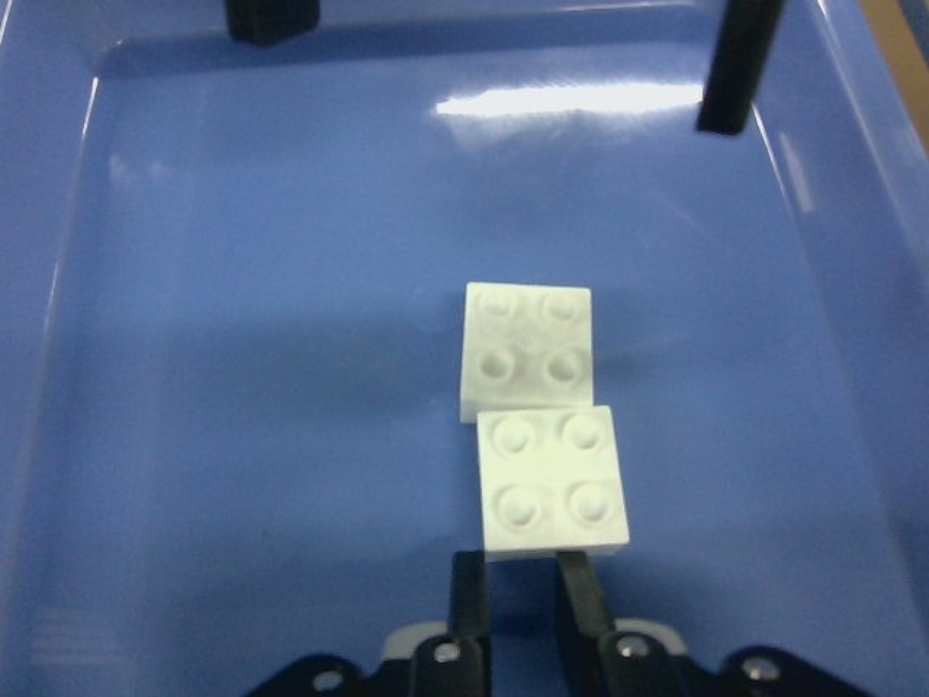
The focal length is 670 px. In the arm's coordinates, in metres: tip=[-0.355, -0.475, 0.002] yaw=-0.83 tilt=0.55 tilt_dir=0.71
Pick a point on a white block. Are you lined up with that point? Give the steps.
White block: pixel (527, 352)
Where the gripper would land: (520, 592)
Offset right in the picture ≈ 0.003 m
Offset up in the picture ≈ 0.053 m
Picture right, in the arm's axes = (cos(yaw), sin(yaw)) = (cos(-0.83), sin(-0.83)) = (0.675, -0.738)
Picture up, in the arm's axes = (-sin(yaw), cos(yaw)) = (0.738, 0.675)
Move = offset right * picture right + offset up * picture up = 0.003 * (0.675, -0.738) + 0.053 * (0.738, 0.675) = (0.041, 0.034) m
Target = tip + move = (-0.355, -0.475) + (0.041, 0.034) = (-0.314, -0.441) m
Length of the move = sqrt(0.041^2 + 0.034^2) = 0.053 m
Lined up (within 0.02 m)? 0.053 >= 0.02, so no
